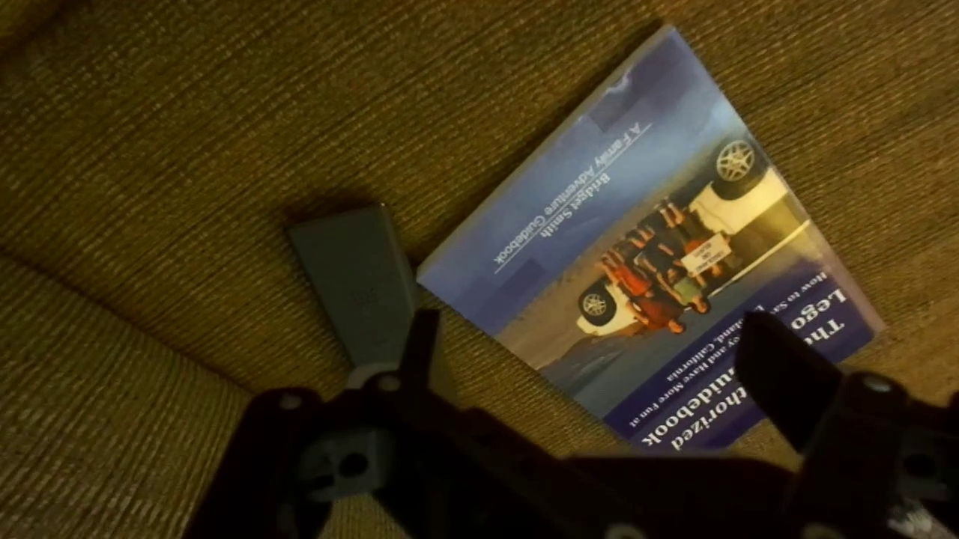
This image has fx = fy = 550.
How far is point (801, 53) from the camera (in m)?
0.241
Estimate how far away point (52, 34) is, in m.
0.198
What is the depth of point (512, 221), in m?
0.250
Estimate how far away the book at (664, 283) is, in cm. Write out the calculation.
Physical size ≈ 15.3 cm
Endpoints: (560, 388), (778, 170)
Apparent size = √((778 - 560)² + (388 - 170)²) = 308 px
Distance from the camera = focal length × physical size / apparent size = 550 × 15.3 / 308 = 27.3 cm
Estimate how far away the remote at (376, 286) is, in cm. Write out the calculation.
Physical size ≈ 4.3 cm
Endpoints: (323, 307), (413, 272)
Apparent size = √((413 - 323)² + (307 - 272)²) = 97 px
Distance from the camera = focal length × physical size / apparent size = 550 × 4.3 / 97 = 24.4 cm
